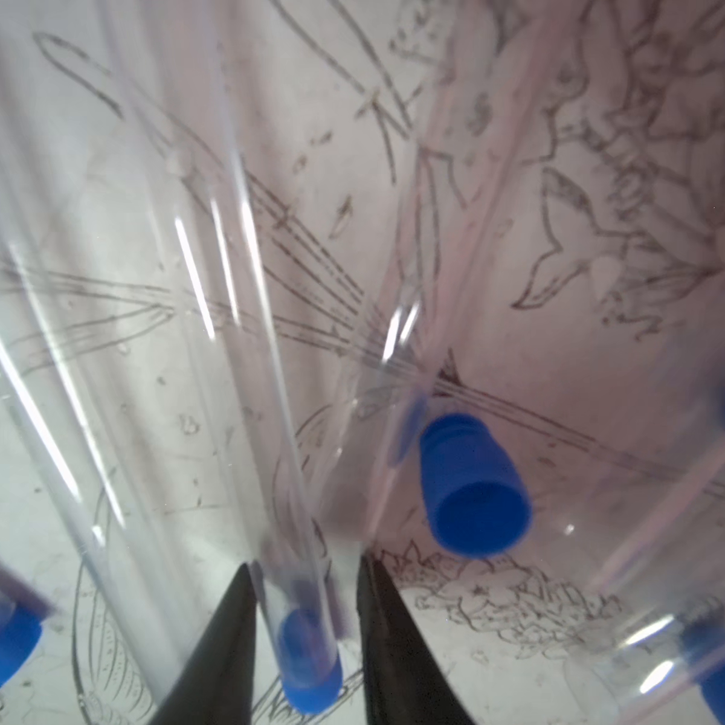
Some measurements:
Give me the range from the camera to the blue stopper at (478, 504). A rough figure will do.
=> 63 millimetres
The blue stopper at (478, 504) — how wide is it in reality? A rough figure will do.
=> 15 millimetres
